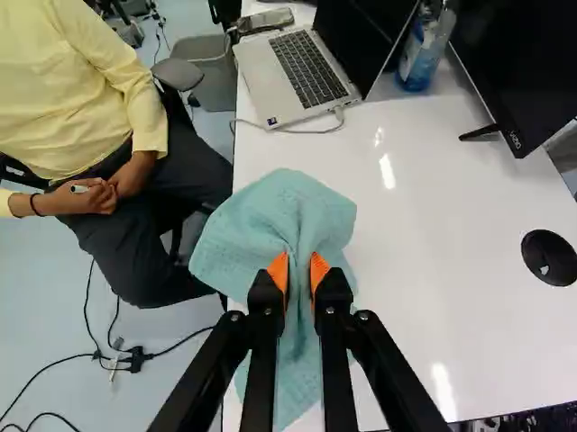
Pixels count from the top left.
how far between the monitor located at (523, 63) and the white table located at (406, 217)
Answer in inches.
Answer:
about 11.6 inches
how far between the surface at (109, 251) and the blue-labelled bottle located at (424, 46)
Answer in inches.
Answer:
about 33.6 inches
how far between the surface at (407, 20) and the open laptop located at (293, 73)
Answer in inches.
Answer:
about 9.7 inches
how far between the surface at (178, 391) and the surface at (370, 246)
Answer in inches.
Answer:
about 12.2 inches
